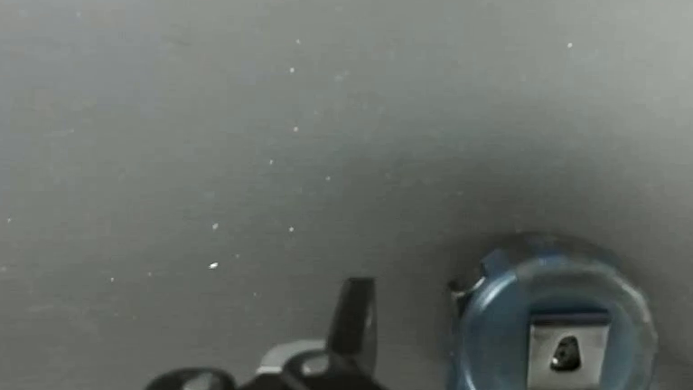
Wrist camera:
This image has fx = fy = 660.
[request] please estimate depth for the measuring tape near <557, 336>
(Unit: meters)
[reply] 0.177 m
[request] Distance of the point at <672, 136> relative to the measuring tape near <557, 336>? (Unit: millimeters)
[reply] 73 mm
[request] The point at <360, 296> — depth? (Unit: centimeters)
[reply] 14.4 cm
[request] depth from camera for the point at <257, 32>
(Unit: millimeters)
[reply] 203 mm
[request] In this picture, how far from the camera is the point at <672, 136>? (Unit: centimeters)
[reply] 19.5 cm
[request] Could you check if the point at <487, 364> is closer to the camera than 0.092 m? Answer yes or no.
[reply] no
